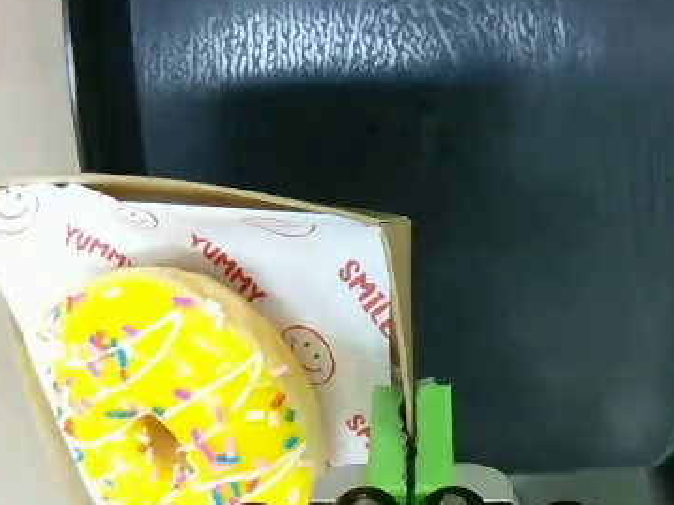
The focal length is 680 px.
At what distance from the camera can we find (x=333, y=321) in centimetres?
15.7

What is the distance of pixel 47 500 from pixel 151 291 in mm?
305

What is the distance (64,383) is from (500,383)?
0.649 feet

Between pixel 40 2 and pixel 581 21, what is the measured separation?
0.23 meters

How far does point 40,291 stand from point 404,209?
0.15 m

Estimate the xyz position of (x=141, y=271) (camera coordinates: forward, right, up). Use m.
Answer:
(0.161, -0.047, -0.005)

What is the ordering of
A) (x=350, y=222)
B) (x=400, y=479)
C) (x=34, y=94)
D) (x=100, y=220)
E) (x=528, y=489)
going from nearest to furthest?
(x=400, y=479)
(x=350, y=222)
(x=100, y=220)
(x=34, y=94)
(x=528, y=489)

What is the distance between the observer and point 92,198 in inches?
6.56

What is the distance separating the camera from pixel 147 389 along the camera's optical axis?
173mm

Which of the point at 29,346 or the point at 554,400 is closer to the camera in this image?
the point at 29,346

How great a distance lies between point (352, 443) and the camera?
0.557ft

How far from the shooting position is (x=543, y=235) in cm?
27.7

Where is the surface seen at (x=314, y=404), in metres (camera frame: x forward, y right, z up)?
(0.166, -0.006, -0.037)

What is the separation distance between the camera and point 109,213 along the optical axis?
0.547 feet

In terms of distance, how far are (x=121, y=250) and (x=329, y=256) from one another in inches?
2.25

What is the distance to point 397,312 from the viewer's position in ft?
0.49

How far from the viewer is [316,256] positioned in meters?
0.15

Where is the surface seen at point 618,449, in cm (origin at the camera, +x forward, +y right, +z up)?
(31.3, 14.0, -10.0)

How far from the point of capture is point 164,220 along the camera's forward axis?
162 millimetres

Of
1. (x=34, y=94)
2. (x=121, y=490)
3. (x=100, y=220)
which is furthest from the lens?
(x=34, y=94)

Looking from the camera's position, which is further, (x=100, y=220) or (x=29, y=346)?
(x=29, y=346)

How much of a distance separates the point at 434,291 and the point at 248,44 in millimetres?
131

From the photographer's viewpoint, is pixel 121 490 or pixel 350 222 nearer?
pixel 350 222
